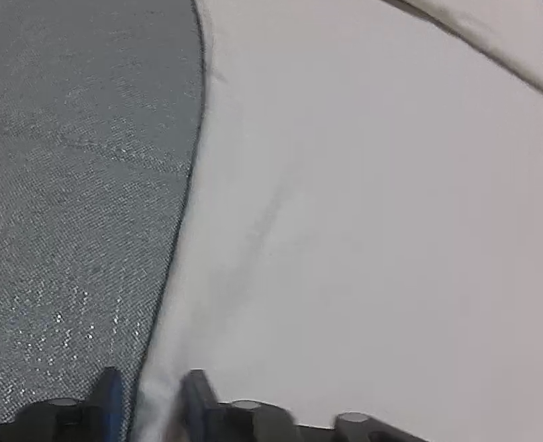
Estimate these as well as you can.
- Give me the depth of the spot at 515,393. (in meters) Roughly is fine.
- ~0.24 m
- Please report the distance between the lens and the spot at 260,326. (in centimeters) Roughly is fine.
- ~19 cm
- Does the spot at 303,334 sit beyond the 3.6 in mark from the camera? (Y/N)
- Y
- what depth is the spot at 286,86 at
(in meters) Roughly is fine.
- ~0.26 m
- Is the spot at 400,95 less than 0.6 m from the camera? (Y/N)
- Y
